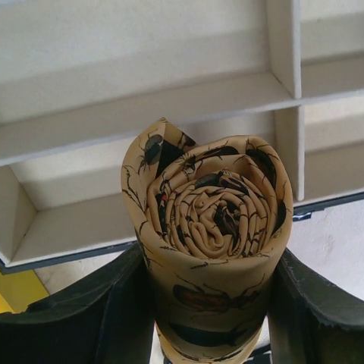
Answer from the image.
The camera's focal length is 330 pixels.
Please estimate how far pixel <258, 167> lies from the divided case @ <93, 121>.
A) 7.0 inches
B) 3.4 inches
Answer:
B
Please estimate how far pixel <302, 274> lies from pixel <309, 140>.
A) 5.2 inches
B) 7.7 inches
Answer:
A
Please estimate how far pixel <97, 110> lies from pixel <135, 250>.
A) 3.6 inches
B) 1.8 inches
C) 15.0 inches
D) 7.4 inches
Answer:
A
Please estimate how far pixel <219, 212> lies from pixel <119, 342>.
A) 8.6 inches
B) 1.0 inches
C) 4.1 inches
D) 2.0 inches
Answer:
D
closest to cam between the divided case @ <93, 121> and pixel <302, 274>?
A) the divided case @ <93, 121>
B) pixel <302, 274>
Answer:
B
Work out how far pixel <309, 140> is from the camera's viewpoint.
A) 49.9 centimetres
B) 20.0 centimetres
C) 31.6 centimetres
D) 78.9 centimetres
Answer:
B
